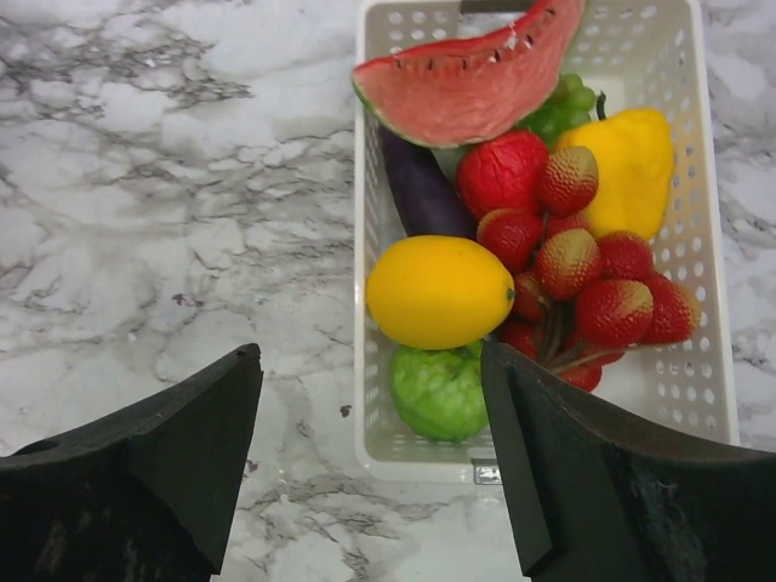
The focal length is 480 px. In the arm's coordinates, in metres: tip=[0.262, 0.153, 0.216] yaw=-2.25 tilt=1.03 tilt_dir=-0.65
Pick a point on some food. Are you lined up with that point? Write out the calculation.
Food: pixel (503, 172)
Going straight down, the gripper lands at: (394, 363)
Gap right in the image: about 0.070 m
Gap up in the image: about 0.117 m
Image right, in the arm's axes = (cos(yaw), sin(yaw)) = (cos(-2.25), sin(-2.25)) = (-0.628, -0.778)
Image up, in the arm's axes = (-sin(yaw), cos(yaw)) = (0.778, -0.628)
Move = gap right * image right + gap up * image up = 0.070 * (-0.628, -0.778) + 0.117 * (0.778, -0.628) = (0.047, -0.128) m
Goal = tip + move = (0.262, 0.153) + (0.047, -0.128) = (0.309, 0.025) m
Length of the move = sqrt(0.047^2 + (-0.128)^2) = 0.136 m
Lined up (within 0.02 m)? 0.136 >= 0.02, so no
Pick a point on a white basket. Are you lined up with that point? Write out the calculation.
White basket: pixel (709, 243)
Going straight down, the gripper lands at: (394, 363)
Gap right in the image: about 0.184 m
Gap up in the image: about 0.065 m
Image right, in the arm's axes = (cos(yaw), sin(yaw)) = (cos(-2.25), sin(-2.25)) = (-0.628, -0.778)
Image up, in the arm's axes = (-sin(yaw), cos(yaw)) = (0.778, -0.628)
Move = gap right * image right + gap up * image up = 0.184 * (-0.628, -0.778) + 0.065 * (0.778, -0.628) = (-0.065, -0.184) m
Goal = tip + move = (0.262, 0.153) + (-0.065, -0.184) = (0.197, -0.031) m
Length of the move = sqrt((-0.065)^2 + (-0.184)^2) = 0.195 m
Lined up (within 0.02 m)? 0.195 >= 0.02, so no
